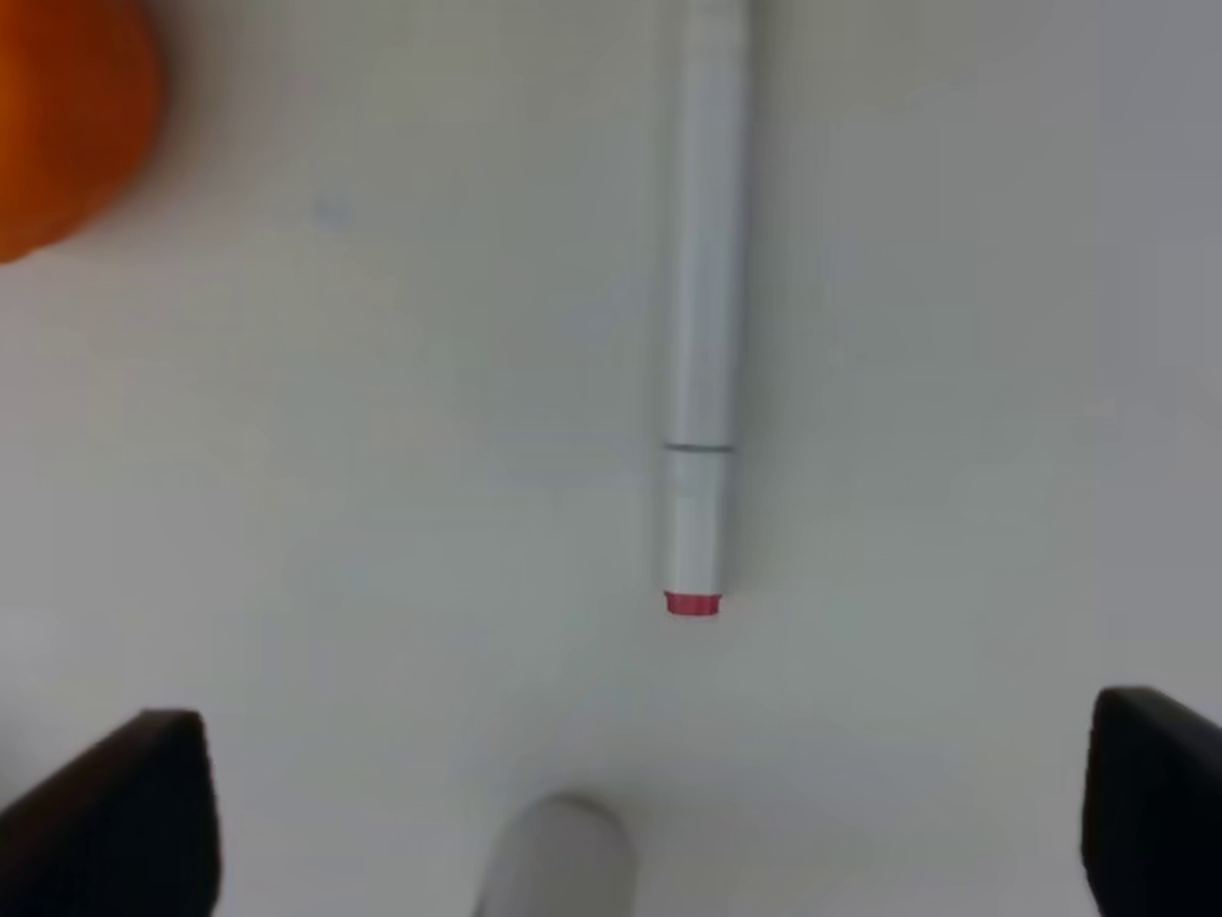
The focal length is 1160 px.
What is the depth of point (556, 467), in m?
0.265
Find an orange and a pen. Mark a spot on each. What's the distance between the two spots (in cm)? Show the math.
Orange: at (58, 115), depth ≈ 20.7 cm
Pen: at (705, 308), depth ≈ 25.0 cm
Difference in the image plane ≈ 12.0 cm
Depth difference = 25.0 − 20.7 = 4.3 cm
Total distance = √(difference in the image plane² + depth difference²) = √(12.0² + 4.3²) = 12.7 cm
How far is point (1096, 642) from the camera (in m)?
0.273
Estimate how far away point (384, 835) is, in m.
0.280
